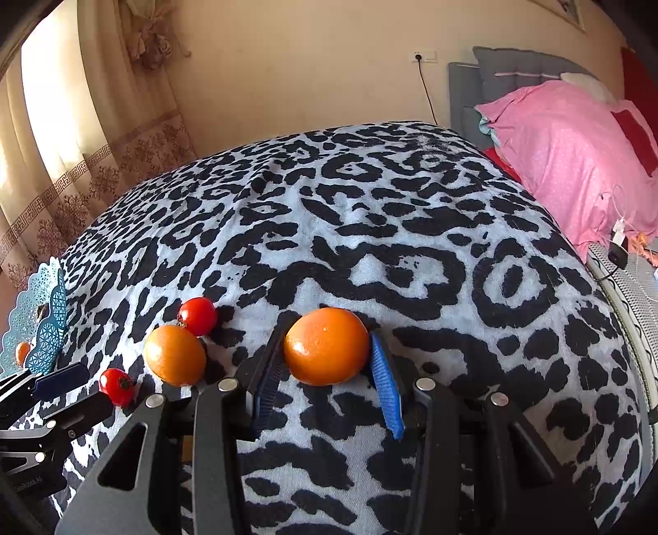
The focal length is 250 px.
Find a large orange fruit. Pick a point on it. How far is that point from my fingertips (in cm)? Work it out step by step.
Where the fingertips would meet: at (328, 341), depth ≈ 12.9 cm
Large orange fruit: at (327, 344), depth ≈ 10.4 cm
Forward = object depth - fingertip depth = 10.4 - 12.9 = -2.5 cm
Right of the fingertips ≈ -0.1 cm
Down from the fingertips ≈ -0.6 cm
Straight-line distance = √(forward² + right² + down²) = √((-2.5)² + (-0.1)² + (-0.6)²) = 2.6 cm
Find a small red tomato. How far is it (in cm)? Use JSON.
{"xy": [197, 315], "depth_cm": 14.7}
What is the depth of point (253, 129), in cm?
134.9
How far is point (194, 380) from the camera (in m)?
0.123
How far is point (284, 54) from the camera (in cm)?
103.0
